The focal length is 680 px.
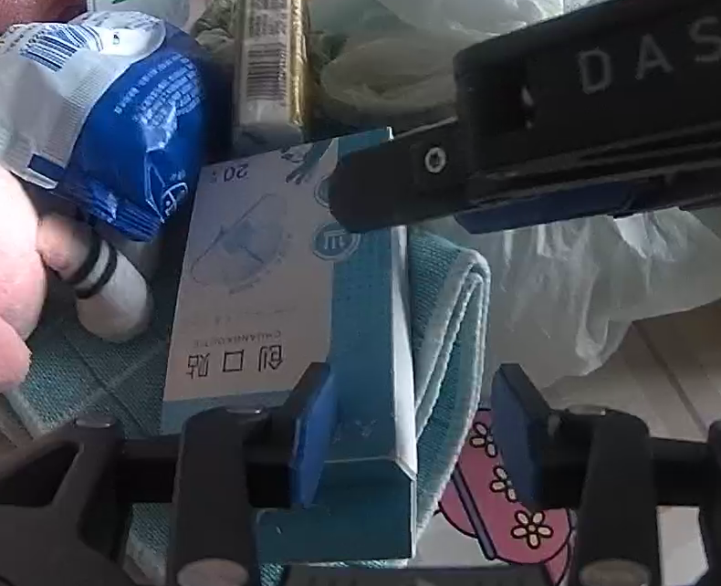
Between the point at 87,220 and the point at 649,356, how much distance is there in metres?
0.23

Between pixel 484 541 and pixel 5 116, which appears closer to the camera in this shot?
pixel 5 116

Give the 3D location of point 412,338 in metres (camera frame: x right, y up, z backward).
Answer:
(0.014, -0.013, -0.192)

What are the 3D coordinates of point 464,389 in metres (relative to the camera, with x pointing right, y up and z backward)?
(0.031, -0.030, -0.205)

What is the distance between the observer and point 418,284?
0.20 meters

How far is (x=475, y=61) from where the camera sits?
90 mm

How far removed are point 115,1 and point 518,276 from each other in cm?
26.2

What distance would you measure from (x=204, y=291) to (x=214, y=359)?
0.03 metres

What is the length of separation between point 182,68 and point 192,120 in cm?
2.2

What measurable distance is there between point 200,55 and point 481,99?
191 mm

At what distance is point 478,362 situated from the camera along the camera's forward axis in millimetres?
205

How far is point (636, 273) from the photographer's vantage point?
0.720 feet

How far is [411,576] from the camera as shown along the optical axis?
2.55 inches

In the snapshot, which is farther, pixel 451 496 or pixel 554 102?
pixel 451 496

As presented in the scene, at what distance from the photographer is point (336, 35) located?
0.897 ft

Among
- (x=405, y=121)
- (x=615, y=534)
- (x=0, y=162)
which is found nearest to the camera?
(x=615, y=534)

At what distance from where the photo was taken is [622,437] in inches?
3.61

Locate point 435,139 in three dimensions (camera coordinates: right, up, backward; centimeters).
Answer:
(1.4, 2.9, -12.4)

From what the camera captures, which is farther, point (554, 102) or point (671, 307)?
point (671, 307)

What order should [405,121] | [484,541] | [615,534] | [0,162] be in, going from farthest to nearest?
[405,121] → [484,541] → [0,162] → [615,534]

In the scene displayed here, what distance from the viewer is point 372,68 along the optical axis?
25.5 cm

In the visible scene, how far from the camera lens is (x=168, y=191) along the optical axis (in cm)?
21.2

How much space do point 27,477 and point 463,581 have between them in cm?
6.1
